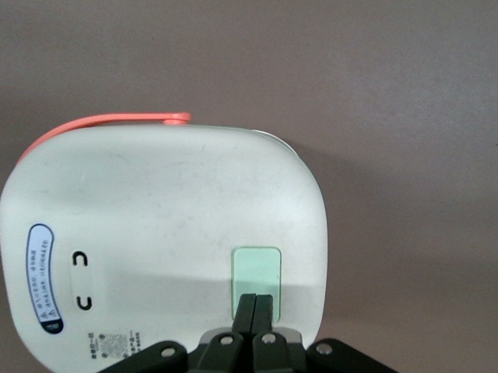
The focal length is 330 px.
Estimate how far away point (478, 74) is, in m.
0.32
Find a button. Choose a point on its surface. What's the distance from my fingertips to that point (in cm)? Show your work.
Where the fingertips would meet: at (259, 304), depth ≈ 15.5 cm
Button: at (258, 268), depth ≈ 17.0 cm
Forward = object depth − fingertip depth = 17.0 − 15.5 = 1.5 cm
Right of the fingertips ≈ -0.2 cm
Down from the fingertips ≈ -1.3 cm
Total distance = √(forward² + right² + down²) = √(1.5² + (-0.2)² + (-1.3)²) = 2.0 cm
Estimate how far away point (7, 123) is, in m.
0.34
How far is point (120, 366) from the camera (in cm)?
9.5
